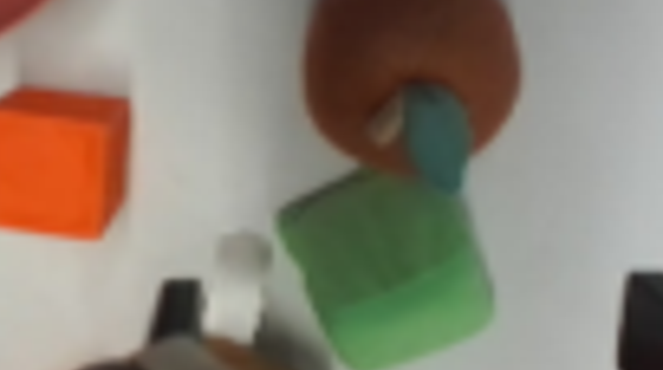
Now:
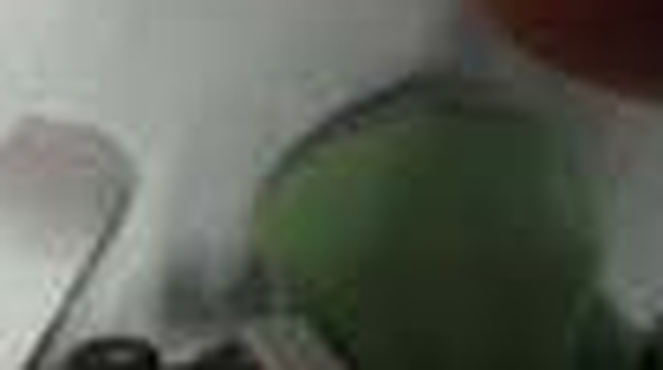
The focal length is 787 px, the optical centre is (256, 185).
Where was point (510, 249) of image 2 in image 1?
[394, 230]
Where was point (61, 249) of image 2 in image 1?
[251, 278]
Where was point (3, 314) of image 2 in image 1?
[240, 307]
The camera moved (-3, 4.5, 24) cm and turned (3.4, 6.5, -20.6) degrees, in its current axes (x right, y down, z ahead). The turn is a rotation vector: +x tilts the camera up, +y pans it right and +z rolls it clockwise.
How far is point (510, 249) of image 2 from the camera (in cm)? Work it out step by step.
In image 1: (394, 230)
Lens distortion: small
With the camera's turn undone = (394, 230) rotated by (-3.4, -6.5, 20.6) degrees = (273, 305)
Shift in x = 273 - 510 = -237 px
Pixels from centre = 273 - 256 = 17 px
Depth = (focal length · move right - pixels from centre · move ahead) / shift = (787 · (-3) - 17 · 24) / (-237) = (-2361 - 408) / (-237) = -2769 / (-237) = 11.7 cm
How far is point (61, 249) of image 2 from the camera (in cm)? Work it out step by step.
In image 1: (251, 278)
Lens distortion: small
With the camera's turn undone = (251, 278) rotated by (-3.4, -6.5, 20.6) degrees = (121, 302)
Shift in x = 121 - 61 = 60 px
Pixels from centre = 121 - 256 = -135 px
Depth = (focal length · move right - pixels from centre · move ahead) / shift = (787 · (-3) - (-135) · 24) / 60 = (-2361 - (-3240)) / 60 = 879 / 60 = 14.7 cm
